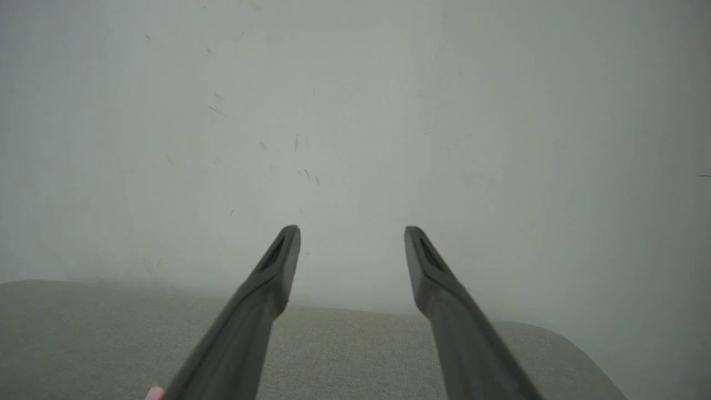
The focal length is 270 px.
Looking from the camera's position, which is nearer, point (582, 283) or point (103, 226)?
point (582, 283)

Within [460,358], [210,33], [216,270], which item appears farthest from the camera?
[216,270]

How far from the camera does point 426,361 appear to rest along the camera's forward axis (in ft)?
1.119

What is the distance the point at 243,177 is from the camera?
1.724ft

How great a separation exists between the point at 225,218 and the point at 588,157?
65.7 centimetres

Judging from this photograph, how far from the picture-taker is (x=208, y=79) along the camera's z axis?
0.478m

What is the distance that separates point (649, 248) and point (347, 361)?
548mm

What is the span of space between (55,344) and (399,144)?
56.3 centimetres

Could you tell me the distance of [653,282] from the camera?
0.471 metres

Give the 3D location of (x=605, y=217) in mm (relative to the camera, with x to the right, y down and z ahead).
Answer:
(427, 30, 450)

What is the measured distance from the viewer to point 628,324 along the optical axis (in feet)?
1.646

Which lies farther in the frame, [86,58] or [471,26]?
[86,58]

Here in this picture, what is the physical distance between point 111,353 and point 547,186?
0.672 metres

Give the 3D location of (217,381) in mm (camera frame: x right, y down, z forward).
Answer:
(-27, 36, 54)

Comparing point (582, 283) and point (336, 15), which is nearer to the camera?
point (336, 15)

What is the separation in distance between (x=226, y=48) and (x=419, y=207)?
0.429 meters

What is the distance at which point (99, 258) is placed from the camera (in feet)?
2.132

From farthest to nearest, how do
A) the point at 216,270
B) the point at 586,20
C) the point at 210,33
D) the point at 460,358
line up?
the point at 216,270 > the point at 210,33 > the point at 586,20 > the point at 460,358

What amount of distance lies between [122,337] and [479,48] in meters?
0.652

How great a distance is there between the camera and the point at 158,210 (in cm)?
58.0

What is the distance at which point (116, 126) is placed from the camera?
534mm

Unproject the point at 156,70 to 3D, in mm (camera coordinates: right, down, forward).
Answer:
(-357, -234, 487)

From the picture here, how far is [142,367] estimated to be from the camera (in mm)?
313
